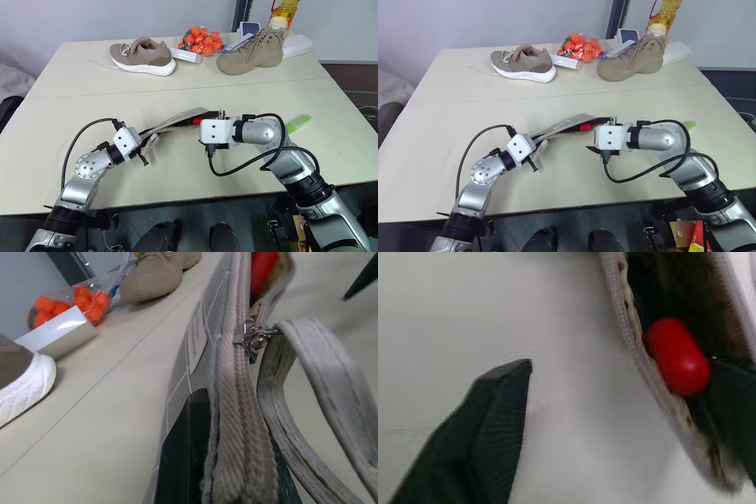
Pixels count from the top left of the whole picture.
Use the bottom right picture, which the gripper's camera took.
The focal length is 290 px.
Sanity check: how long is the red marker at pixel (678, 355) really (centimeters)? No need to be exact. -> 3 centimeters, roughly.
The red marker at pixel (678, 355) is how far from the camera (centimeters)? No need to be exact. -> Its depth is about 10 centimeters.
